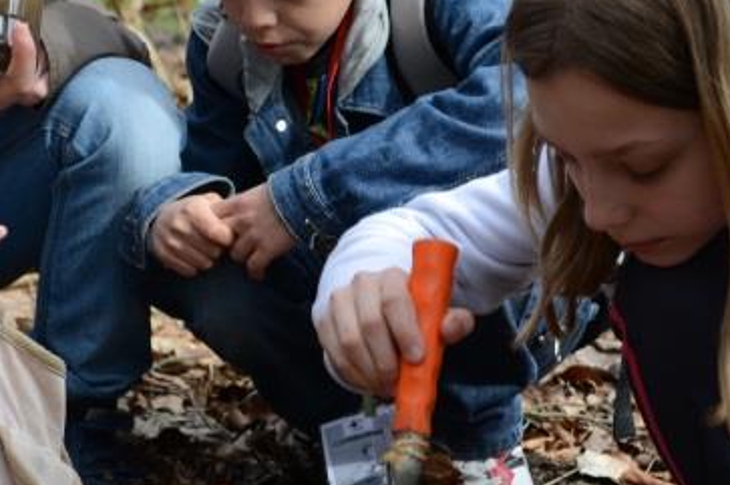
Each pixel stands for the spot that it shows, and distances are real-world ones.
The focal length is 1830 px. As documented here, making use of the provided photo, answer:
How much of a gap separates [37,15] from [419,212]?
24.1 inches

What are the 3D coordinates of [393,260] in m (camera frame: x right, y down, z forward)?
(0.04, 0.03, 2.56)

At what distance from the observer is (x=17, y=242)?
320 cm

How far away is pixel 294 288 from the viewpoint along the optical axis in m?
3.12

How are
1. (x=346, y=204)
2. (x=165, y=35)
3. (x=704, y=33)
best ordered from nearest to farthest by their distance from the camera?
(x=704, y=33), (x=346, y=204), (x=165, y=35)

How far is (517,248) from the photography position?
8.59 ft

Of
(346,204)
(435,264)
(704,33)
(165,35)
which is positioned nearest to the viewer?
(704,33)

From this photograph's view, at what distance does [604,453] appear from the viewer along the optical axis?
3.49 m

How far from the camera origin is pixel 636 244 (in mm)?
2257

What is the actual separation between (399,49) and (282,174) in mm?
314

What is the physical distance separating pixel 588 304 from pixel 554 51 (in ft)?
3.19

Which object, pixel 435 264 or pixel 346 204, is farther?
pixel 346 204

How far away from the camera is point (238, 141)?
129 inches

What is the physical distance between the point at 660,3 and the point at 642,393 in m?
0.58

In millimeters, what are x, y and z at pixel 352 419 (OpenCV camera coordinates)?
(-20, 294, 3060)

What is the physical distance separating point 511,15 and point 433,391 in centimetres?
50

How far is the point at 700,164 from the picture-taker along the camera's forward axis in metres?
2.14

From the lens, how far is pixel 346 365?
2.44 metres

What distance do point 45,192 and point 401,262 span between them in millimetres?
863

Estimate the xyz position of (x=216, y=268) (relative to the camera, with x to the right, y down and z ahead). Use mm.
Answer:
(-248, 43, 3071)

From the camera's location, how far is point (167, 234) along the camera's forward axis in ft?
9.76

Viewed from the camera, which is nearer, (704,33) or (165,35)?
(704,33)
